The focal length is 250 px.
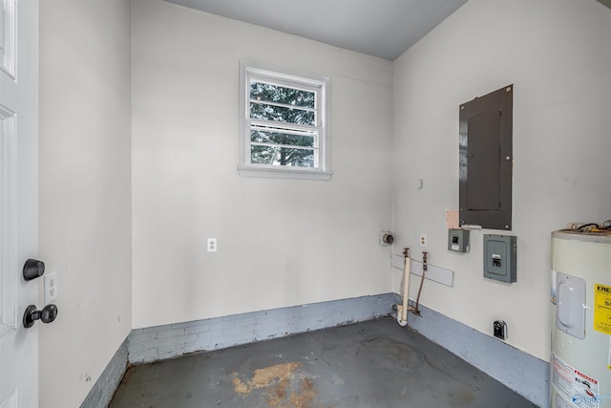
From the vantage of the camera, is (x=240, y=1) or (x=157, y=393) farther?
(x=240, y=1)

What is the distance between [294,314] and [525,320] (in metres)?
1.81

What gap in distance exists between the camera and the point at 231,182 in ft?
7.48

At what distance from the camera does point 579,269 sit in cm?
119

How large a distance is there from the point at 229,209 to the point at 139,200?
70 centimetres

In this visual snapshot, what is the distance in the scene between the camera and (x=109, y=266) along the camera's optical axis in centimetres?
165

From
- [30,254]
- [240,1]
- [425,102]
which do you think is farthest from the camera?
[425,102]

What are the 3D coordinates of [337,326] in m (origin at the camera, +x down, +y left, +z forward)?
(1.29, -0.34, 2.66)

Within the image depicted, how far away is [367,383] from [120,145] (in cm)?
247

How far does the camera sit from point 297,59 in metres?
2.52

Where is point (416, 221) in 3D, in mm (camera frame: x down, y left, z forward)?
(176, -1141, 2582)

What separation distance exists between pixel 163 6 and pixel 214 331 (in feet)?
9.16

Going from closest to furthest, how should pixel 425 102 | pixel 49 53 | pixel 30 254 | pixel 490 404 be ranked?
pixel 30 254 < pixel 49 53 < pixel 490 404 < pixel 425 102

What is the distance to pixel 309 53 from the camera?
256cm

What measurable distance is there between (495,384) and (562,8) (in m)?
2.50

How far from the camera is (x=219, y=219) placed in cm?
224

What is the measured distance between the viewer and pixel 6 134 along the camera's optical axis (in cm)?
74

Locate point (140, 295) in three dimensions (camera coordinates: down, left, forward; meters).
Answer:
(0.74, 1.33, 2.03)

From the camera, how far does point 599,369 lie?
111cm

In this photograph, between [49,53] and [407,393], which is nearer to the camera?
[49,53]

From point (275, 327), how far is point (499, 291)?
189 cm

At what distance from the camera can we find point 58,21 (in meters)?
1.15

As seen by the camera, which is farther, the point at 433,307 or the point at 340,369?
the point at 433,307
